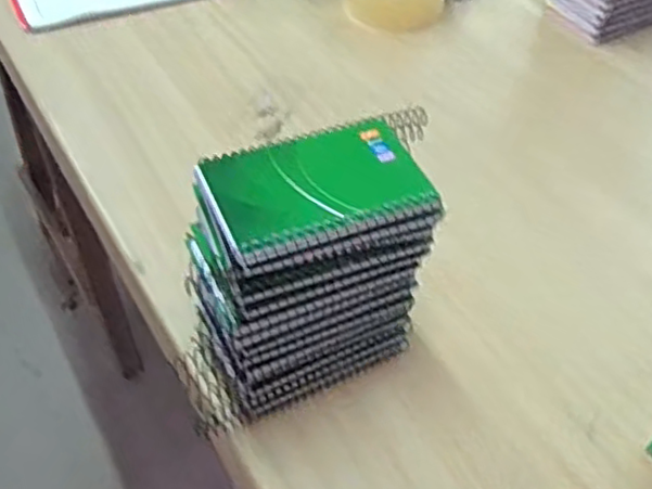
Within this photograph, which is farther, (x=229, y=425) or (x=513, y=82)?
(x=513, y=82)

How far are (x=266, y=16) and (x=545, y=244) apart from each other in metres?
0.46

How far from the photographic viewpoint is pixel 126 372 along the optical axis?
1609mm

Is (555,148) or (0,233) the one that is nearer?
(555,148)

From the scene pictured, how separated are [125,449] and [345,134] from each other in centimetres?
124.3

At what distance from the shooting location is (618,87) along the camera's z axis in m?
0.86

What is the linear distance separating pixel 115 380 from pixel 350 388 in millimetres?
1177

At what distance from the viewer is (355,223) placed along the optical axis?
0.43 m

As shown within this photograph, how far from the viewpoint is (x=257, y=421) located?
0.52 metres

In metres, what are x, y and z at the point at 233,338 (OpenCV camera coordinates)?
(-0.057, 0.058, 0.453)

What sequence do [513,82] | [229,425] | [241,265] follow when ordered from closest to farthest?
[241,265]
[229,425]
[513,82]

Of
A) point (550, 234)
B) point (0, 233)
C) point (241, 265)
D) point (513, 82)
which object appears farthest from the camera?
point (0, 233)

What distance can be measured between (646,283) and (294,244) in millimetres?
368

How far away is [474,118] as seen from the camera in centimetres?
81.7

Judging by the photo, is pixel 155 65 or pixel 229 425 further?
pixel 155 65

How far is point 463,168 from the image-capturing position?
732 millimetres

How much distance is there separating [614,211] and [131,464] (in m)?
1.15

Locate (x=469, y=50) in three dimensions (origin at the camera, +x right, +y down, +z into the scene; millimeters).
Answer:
(175, -239, 909)

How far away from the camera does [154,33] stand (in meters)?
0.86

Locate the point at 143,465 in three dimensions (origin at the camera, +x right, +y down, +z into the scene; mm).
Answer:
(-378, 458, 1508)

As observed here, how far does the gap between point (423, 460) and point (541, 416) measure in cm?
9.8

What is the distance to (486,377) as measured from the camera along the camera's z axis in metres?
0.56

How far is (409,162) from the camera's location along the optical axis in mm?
474
